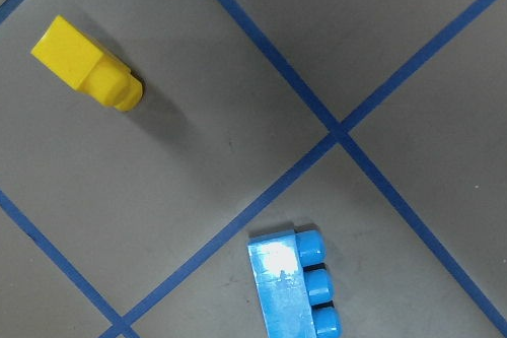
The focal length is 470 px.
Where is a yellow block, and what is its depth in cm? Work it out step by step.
Pixel: (73, 57)
Edges: (75, 89), (104, 49)
Apparent size = sqrt((104 - 75)^2 + (89 - 49)^2) = 49 px
Physical size ≈ 3.2 cm
Distance from the camera = focal length * physical size / apparent size = 470 * 3.2 / 49 = 30.7 cm
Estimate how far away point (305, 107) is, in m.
0.37
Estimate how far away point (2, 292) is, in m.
0.39
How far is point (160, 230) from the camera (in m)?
0.38
